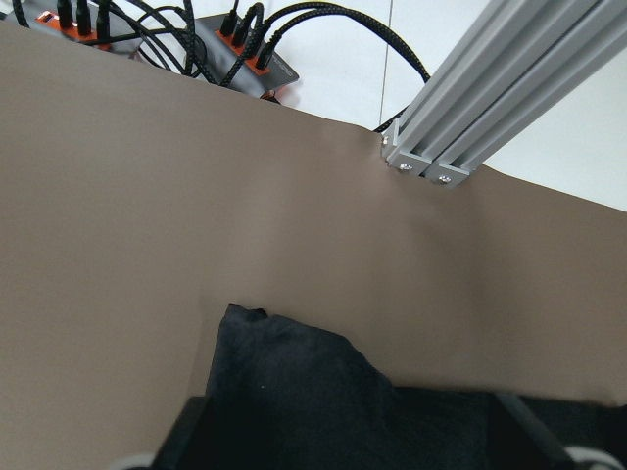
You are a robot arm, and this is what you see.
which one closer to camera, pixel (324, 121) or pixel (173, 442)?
pixel (173, 442)

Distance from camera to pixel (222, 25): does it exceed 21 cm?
yep

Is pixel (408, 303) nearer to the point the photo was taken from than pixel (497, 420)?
nope

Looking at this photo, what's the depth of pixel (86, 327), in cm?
24.3 cm

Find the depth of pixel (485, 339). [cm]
31.8 cm

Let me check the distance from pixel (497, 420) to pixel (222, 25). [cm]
37.5 cm

